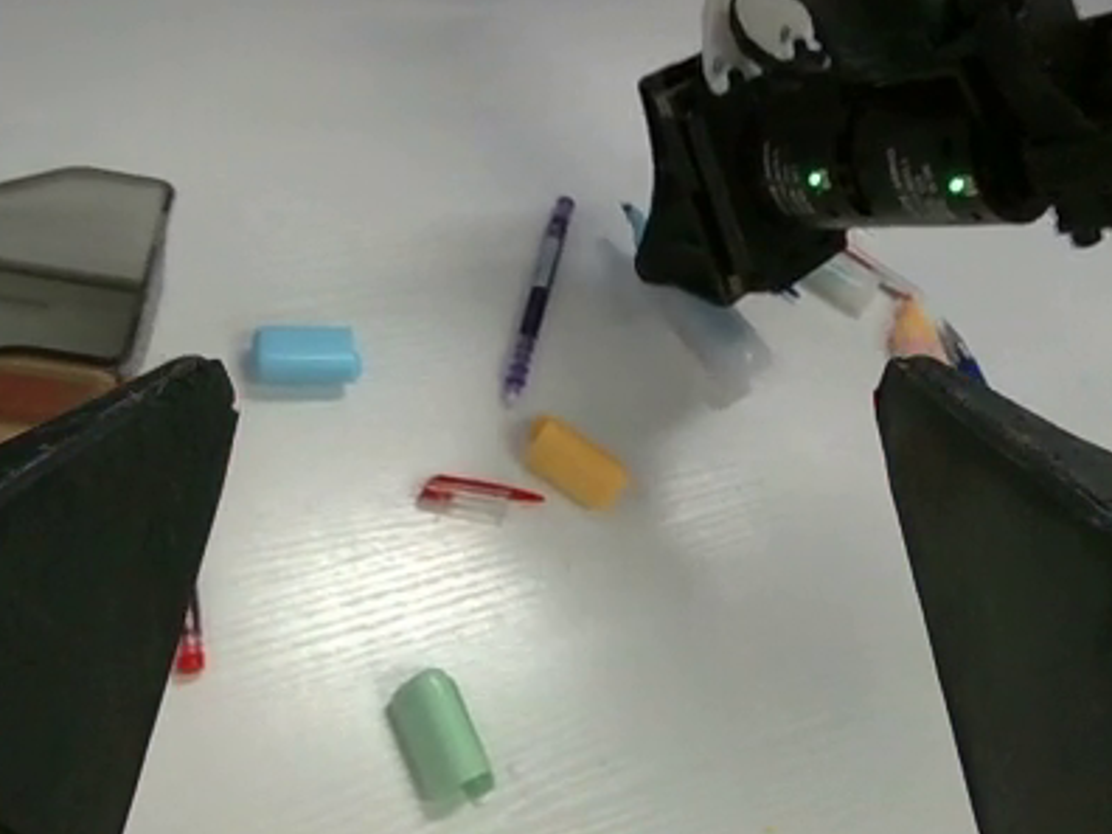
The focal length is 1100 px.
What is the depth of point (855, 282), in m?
0.572
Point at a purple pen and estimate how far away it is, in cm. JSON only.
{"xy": [520, 355], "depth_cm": 48.1}
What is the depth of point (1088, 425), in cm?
57.0
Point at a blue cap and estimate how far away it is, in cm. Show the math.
Location: (290, 355)
Edge pixels: (251, 356), (358, 356)
Size in the image = 358 - 251 = 107 px
Physical size ≈ 4.1 cm
Depth = focal length * physical size / size in the image = 1100 * 4.1 / 107 = 42.1 cm
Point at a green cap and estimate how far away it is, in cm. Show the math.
Location: (439, 745)
Edge pixels: (414, 678), (462, 798)
Size in the image = sqrt((462 - 414)^2 + (798 - 678)^2) = 129 px
Physical size ≈ 4.2 cm
Depth = focal length * physical size / size in the image = 1100 * 4.2 / 129 = 35.8 cm
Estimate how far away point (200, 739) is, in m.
0.364
